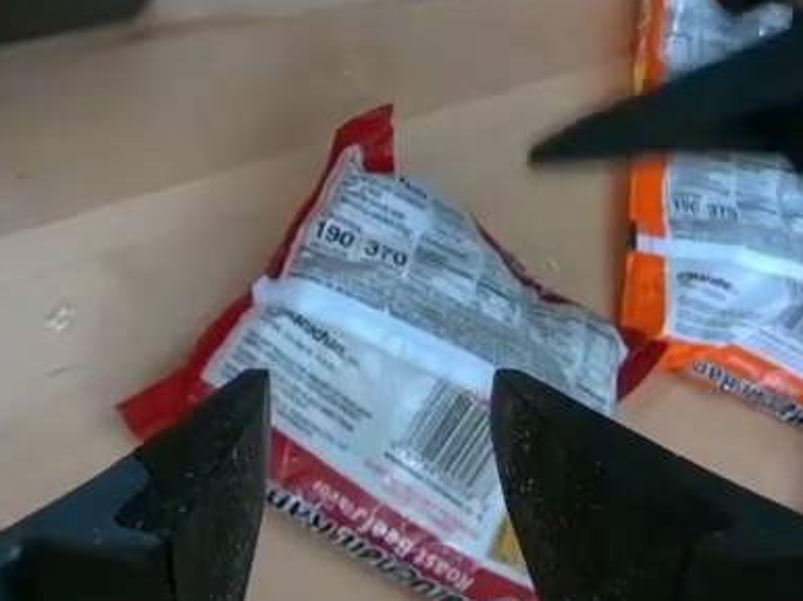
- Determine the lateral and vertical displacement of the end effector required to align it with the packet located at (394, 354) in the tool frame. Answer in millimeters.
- Right by 11 mm, down by 28 mm.
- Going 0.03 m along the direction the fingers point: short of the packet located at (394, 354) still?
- Yes.
